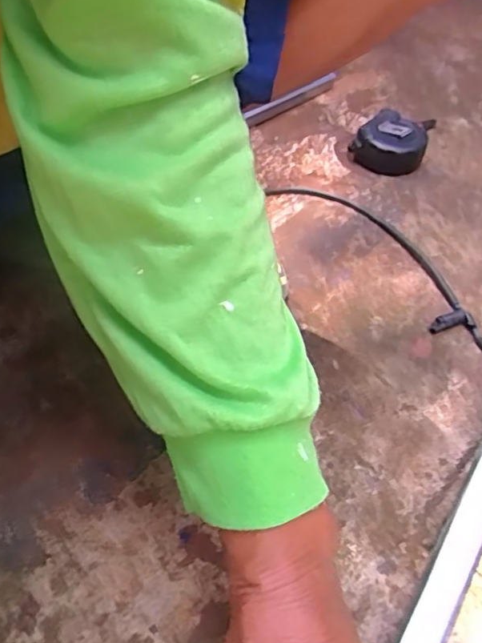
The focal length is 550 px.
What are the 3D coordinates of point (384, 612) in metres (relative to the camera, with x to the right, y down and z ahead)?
(0.087, 0.176, 0.337)

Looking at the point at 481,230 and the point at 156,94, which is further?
the point at 481,230

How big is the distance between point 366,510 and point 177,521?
0.423ft

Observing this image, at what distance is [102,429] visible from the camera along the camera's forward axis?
409 mm

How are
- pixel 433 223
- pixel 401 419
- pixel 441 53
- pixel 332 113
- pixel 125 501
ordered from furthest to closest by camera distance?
pixel 441 53 → pixel 332 113 → pixel 433 223 → pixel 401 419 → pixel 125 501

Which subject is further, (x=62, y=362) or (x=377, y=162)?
(x=377, y=162)

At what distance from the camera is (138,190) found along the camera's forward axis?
217 millimetres

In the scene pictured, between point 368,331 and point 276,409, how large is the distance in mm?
281

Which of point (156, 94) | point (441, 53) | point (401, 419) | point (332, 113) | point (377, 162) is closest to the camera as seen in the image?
point (156, 94)

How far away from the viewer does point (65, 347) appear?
17.89 inches

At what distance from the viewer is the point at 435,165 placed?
2.229ft

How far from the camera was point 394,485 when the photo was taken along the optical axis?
39.4 centimetres

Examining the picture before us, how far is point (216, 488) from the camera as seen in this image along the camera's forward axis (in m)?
0.237

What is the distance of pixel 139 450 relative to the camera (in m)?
0.399

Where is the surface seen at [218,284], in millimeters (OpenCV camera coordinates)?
(-10, -15, 229)

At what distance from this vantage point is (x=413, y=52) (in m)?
0.898

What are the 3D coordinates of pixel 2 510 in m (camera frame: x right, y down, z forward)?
(-0.158, 0.125, 0.355)

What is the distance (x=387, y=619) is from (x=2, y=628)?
8.96 inches

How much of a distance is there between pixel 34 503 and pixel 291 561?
0.204 m

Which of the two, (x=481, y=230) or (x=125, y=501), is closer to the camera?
(x=125, y=501)

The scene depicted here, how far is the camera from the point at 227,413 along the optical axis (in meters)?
0.223

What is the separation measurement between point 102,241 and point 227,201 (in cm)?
5.6

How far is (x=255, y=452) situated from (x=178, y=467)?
1.77 inches
